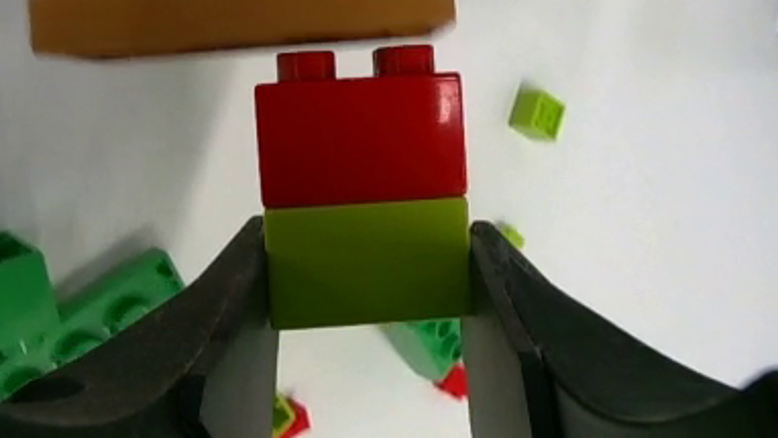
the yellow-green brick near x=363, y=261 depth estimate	5 inches
